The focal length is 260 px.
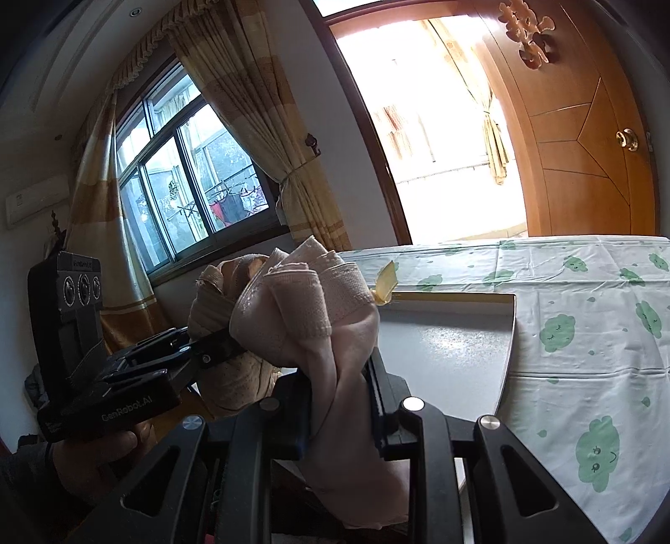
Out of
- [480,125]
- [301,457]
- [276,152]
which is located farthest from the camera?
[480,125]

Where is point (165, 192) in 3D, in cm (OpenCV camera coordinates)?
(-133.7, -74.5, 156.2)

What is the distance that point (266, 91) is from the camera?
0.944 metres

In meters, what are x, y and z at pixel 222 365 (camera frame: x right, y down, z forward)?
(-0.073, 0.048, 0.146)

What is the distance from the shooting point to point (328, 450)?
0.270 ft

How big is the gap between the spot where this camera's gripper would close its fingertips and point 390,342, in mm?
202

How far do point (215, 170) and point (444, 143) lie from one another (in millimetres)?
2133

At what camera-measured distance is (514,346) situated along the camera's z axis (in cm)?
22.6

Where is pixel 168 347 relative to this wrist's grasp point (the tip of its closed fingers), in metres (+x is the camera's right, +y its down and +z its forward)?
(-0.134, 0.010, 0.037)

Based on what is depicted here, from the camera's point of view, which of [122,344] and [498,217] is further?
[498,217]

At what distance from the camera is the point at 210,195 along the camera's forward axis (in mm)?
1507

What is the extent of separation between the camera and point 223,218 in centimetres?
155.9

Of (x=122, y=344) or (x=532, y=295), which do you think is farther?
(x=122, y=344)

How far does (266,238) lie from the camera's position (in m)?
1.363

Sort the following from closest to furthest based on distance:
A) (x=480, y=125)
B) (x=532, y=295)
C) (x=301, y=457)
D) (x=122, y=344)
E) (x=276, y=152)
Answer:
1. (x=301, y=457)
2. (x=532, y=295)
3. (x=276, y=152)
4. (x=122, y=344)
5. (x=480, y=125)

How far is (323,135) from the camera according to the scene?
1092mm

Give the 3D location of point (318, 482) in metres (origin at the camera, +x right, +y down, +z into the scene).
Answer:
(-0.008, 0.076, 0.080)

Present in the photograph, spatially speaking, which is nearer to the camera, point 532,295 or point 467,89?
point 532,295

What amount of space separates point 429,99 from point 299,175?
6.350ft

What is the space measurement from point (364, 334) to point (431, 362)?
19.6 centimetres

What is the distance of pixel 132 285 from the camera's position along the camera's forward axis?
4.920 ft

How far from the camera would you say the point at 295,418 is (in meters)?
0.074

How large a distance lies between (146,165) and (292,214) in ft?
4.944

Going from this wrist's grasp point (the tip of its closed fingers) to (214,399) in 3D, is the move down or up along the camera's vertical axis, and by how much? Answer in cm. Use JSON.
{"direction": "down", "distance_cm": 4.1}

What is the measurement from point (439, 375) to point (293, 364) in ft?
0.656

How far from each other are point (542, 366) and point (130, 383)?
0.315 m

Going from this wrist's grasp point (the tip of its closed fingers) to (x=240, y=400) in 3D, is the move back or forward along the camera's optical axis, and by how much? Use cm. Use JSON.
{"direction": "forward", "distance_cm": 2.7}
